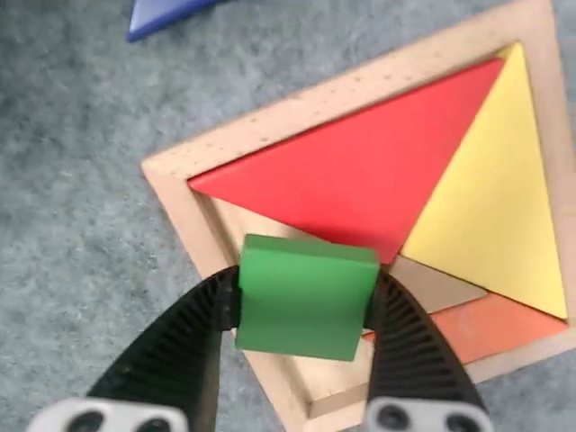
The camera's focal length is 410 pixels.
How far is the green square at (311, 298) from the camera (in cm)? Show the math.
Physical size ≈ 3.7 cm
Opposite edges: (240, 290), (370, 305)
Apparent size = √((370 - 240)² + (305 - 290)²) = 131 px
Distance from the camera = focal length × physical size / apparent size = 410 × 3.7 / 131 = 11.6 cm
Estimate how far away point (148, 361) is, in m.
0.086
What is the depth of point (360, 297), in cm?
11.6
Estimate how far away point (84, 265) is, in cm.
14.0
